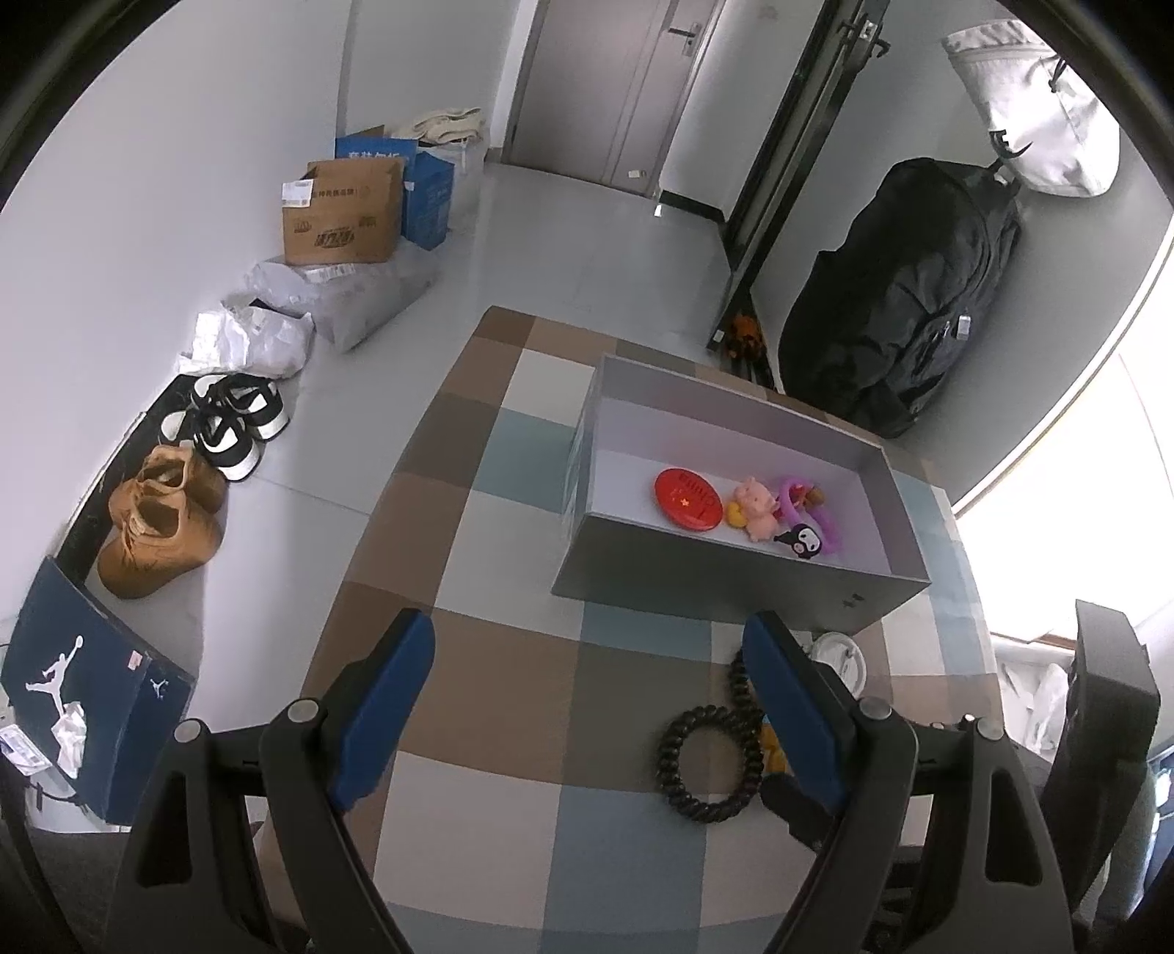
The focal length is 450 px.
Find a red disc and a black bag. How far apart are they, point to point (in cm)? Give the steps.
Red disc: pixel (687, 498), depth ≈ 24.2 cm
Black bag: pixel (886, 312), depth ≈ 41.4 cm
Gap across the image ≈ 37.3 cm
Depth gap = 41.4 − 24.2 = 17.2 cm
Straight-line distance = √(gap across the image² + depth gap²) = √(37.3² + 17.2²) = 41.1 cm
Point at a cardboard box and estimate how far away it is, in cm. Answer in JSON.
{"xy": [340, 213], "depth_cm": 72.3}
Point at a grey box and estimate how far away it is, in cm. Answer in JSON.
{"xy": [646, 419], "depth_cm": 23.6}
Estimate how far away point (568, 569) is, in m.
0.178
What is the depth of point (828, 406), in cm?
54.6
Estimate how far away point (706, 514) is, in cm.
23.9
